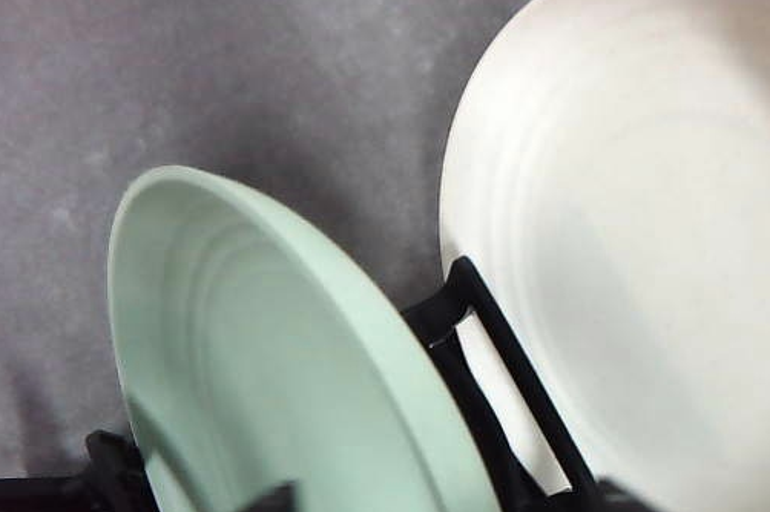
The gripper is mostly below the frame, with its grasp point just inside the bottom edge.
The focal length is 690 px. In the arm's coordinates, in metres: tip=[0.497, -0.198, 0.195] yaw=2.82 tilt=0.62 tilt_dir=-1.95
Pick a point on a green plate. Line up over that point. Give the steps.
Green plate: at (313, 454)
Spot straight below the gripper: (444, 502)
Offset right in the picture ~ -0.037 m
Offset up in the picture ~ 0.019 m
Picture right, in the arm's axes = (cos(yaw), sin(yaw)) = (cos(2.82), sin(2.82)) = (-0.949, 0.316)
Picture up, in the arm's axes = (-sin(yaw), cos(yaw)) = (-0.316, -0.949)
Move = offset right * picture right + offset up * picture up = -0.037 * (-0.949, 0.316) + 0.019 * (-0.316, -0.949) = (0.029, -0.030) m
Target = tip + move = (0.497, -0.198) + (0.029, -0.030) = (0.526, -0.228) m
Length of the move = sqrt(0.029**2 + (-0.030)**2) = 0.042 m
Lined up already (within 0.02 m)? 0.042 >= 0.02, so no
